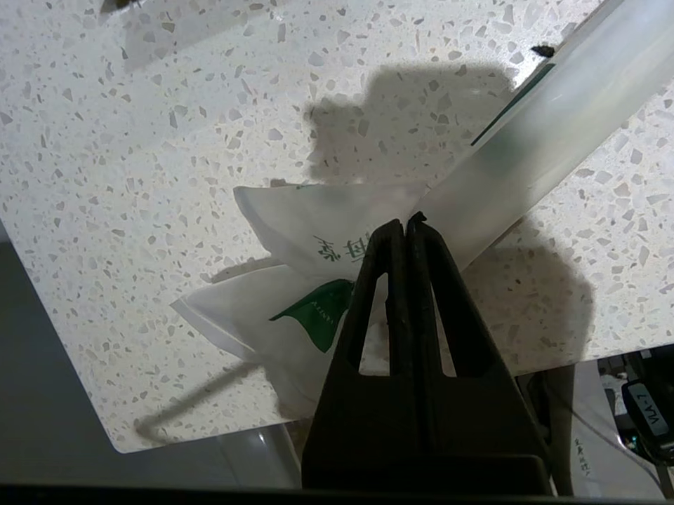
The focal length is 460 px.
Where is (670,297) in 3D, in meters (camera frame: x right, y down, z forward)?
(0.107, 0.015, 0.139)

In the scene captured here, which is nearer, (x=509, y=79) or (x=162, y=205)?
(x=509, y=79)

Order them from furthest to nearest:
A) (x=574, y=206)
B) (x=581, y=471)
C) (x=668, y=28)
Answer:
(x=581, y=471), (x=574, y=206), (x=668, y=28)

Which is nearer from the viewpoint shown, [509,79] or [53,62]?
[509,79]

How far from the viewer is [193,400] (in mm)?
202

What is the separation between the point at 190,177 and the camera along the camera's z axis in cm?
17.5

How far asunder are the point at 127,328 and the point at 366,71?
0.145m

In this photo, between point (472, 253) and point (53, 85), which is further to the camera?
point (53, 85)

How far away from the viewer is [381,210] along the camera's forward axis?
0.488 feet

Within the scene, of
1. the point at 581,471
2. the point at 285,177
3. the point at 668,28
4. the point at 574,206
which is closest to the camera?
the point at 668,28

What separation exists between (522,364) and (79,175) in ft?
0.605

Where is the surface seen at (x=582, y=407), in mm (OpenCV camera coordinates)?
(468, 296, 835)

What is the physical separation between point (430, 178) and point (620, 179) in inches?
2.30

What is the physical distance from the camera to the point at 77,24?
0.566 feet

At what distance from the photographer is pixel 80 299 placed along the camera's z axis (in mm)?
204

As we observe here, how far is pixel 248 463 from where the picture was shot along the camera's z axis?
49.6 centimetres

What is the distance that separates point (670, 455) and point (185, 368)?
30.6 cm

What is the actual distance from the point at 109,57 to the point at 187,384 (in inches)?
5.21

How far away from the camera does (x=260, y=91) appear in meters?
0.159

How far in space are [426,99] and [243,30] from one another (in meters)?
0.066

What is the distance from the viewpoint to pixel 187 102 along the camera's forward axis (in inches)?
6.60

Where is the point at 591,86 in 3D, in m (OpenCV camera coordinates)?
(0.073, -0.047, 0.126)

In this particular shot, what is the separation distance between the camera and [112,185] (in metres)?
0.185
